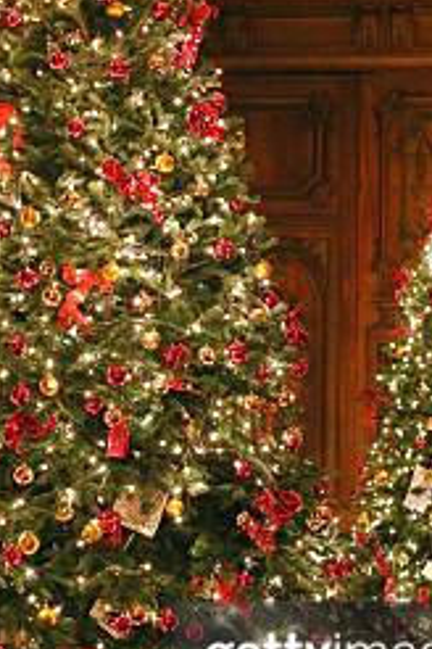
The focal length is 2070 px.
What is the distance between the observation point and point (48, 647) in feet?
20.7

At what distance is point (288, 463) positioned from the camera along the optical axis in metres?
6.67

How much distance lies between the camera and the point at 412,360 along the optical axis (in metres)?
10.7

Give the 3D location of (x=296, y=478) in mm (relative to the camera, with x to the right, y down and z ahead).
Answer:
(260, 500, 6706)

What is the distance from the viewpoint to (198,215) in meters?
6.68

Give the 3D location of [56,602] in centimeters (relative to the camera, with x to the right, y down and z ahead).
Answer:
(-49, 85, 635)

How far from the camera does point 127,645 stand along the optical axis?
643 centimetres

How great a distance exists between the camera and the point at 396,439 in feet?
34.9

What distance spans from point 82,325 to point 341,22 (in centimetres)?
702

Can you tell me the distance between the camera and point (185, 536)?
6.61m

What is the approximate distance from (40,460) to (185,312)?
642 millimetres

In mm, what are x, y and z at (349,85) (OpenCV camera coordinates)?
(833, -1490, 13020)

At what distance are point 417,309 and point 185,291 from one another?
435 centimetres

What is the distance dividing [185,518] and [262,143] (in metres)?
6.74

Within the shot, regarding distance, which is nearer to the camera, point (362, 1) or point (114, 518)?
point (114, 518)

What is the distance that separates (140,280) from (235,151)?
0.67m

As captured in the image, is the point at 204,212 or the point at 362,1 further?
the point at 362,1

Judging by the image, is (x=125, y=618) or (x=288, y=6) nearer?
(x=125, y=618)

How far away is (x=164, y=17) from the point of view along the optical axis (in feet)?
22.7

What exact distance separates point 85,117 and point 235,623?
1.67 meters

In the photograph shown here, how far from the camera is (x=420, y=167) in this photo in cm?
1290
